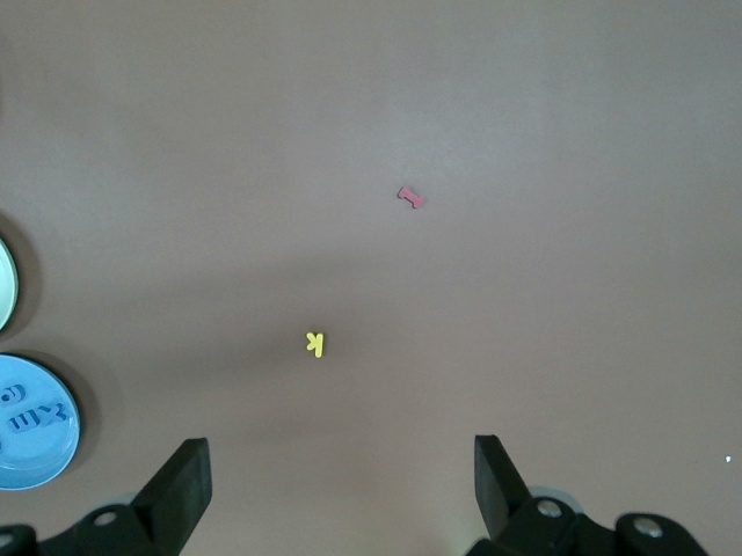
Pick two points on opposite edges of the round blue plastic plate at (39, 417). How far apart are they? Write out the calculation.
True size ≈ 17.2 cm
Edge pixels: (39, 365), (39, 484)
Size in pixels = 484 - 365 = 119 px
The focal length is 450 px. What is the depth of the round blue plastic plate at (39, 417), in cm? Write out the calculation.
Distance = focal length * true size / size in pixels = 450 * 17.2 / 119 = 65.0 cm
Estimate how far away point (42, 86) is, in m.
0.563
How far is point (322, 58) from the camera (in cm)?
56.0
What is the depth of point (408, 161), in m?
0.582
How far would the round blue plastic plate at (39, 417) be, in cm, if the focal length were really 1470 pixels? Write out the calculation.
Distance = focal length * true size / size in pixels = 1470 * 17.2 / 119 = 212.5 cm
